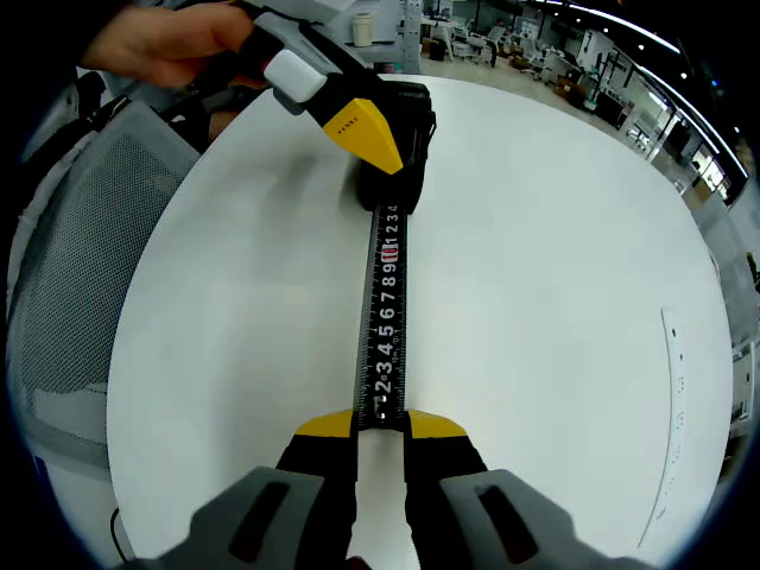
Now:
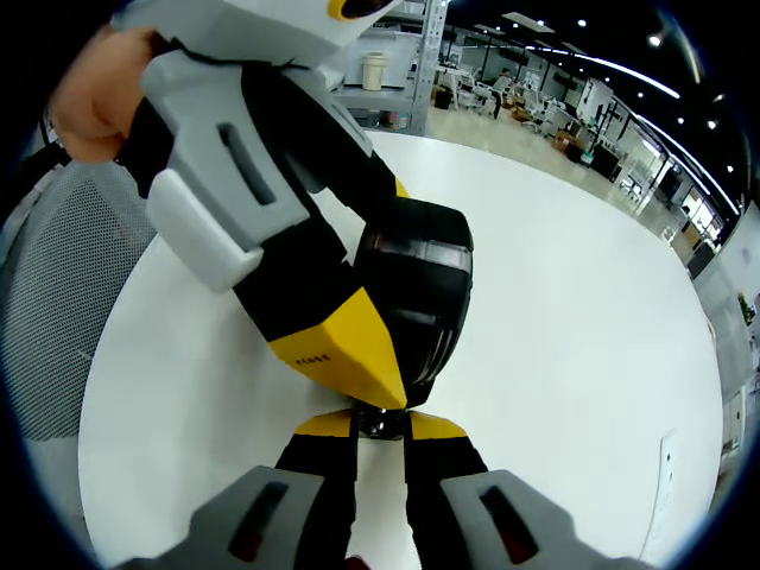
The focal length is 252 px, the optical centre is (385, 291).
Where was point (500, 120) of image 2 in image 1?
[498, 68]
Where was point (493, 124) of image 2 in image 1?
[491, 72]
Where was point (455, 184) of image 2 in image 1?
[439, 102]
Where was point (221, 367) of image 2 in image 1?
[264, 218]
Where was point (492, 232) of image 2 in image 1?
[470, 128]
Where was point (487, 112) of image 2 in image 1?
[484, 61]
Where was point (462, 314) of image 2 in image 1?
[426, 120]
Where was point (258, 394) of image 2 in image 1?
[295, 226]
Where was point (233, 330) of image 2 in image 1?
[274, 195]
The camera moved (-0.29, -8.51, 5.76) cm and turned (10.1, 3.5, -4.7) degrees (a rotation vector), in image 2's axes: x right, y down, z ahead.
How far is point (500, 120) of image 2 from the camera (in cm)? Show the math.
In image 1: (498, 68)
Lens distortion: too large to triangulate
Depth ≈ 332.9 cm
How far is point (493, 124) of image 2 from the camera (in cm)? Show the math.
In image 1: (491, 72)
Lens distortion: too large to triangulate
Depth ≈ 308.6 cm
